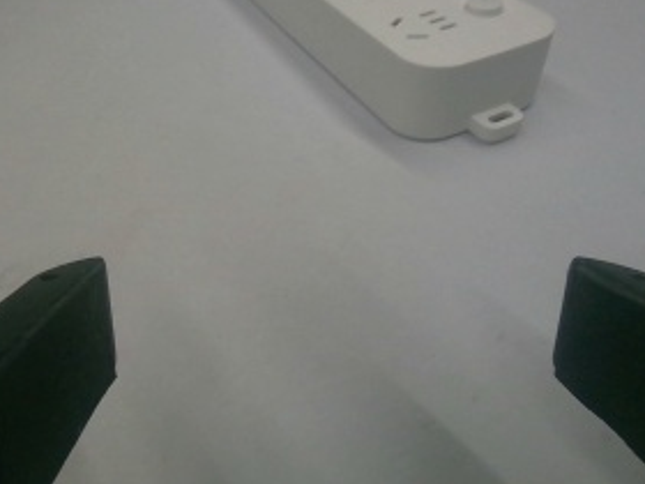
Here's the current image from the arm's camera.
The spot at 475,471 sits 116 mm from the camera.
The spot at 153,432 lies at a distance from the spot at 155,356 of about 21 mm.
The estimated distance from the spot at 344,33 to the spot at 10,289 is 154 mm.
